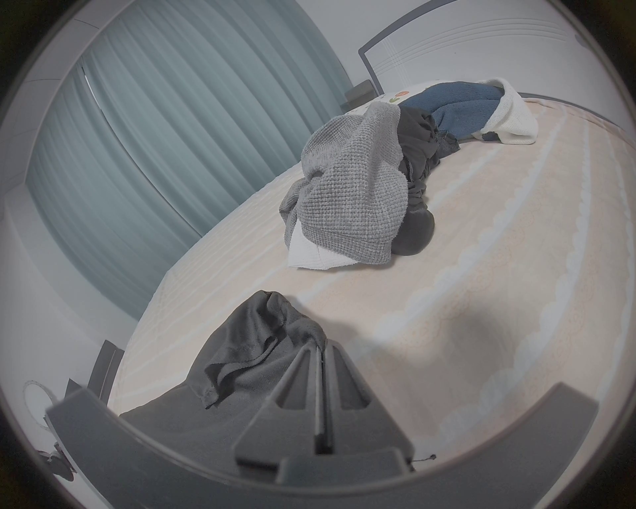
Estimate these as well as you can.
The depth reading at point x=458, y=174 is 18 centimeters.
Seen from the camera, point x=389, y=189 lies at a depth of 12 centimeters.
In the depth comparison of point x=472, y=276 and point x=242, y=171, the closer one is point x=472, y=276.
